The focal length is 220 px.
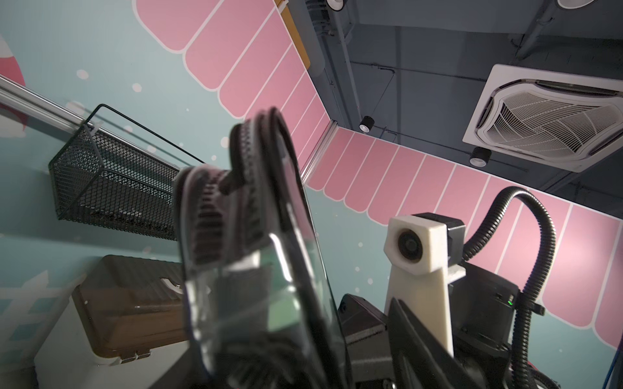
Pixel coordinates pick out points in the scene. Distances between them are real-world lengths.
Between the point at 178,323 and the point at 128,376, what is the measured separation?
10.1 centimetres

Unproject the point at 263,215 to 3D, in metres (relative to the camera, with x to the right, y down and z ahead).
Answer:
(-0.014, 0.007, 0.060)

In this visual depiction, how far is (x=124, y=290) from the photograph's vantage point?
0.398m

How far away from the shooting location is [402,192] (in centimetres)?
82.0

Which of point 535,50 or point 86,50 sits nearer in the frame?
point 86,50

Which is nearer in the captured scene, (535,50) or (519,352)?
(519,352)

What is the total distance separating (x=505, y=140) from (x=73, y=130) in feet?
9.135

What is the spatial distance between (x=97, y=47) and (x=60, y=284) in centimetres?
43.5

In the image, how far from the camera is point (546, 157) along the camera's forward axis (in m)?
1.946

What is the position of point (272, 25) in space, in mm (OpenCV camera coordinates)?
(-121, -442, 627)

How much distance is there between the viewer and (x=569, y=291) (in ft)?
1.895

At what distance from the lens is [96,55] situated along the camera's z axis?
37.4 cm

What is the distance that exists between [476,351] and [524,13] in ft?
7.206

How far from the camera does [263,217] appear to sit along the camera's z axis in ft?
0.197

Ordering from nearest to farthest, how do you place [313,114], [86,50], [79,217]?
[79,217]
[86,50]
[313,114]

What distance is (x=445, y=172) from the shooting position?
0.789m

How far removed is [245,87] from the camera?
0.627 metres
